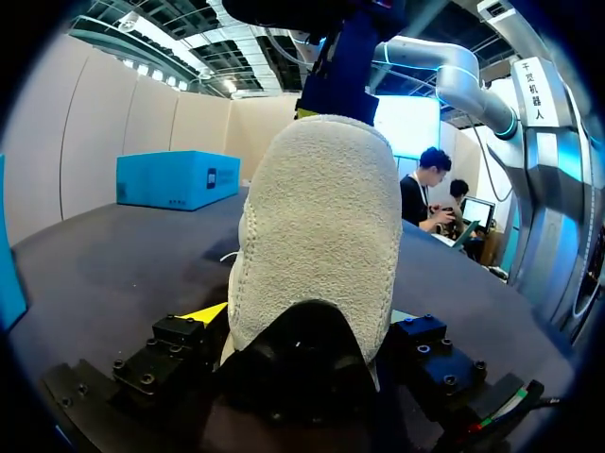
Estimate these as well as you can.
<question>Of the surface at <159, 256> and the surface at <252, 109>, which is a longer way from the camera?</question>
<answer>That's the surface at <252, 109>.</answer>
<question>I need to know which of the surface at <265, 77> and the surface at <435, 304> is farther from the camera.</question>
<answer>The surface at <265, 77> is further.</answer>
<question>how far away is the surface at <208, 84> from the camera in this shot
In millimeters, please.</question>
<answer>That's 4077 millimeters.</answer>
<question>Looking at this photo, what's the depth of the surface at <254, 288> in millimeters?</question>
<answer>Somewhere near 65 millimeters.</answer>
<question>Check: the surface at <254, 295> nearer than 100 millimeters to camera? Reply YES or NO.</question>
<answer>YES</answer>
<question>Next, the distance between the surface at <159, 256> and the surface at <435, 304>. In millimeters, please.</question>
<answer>Just about 322 millimeters.</answer>
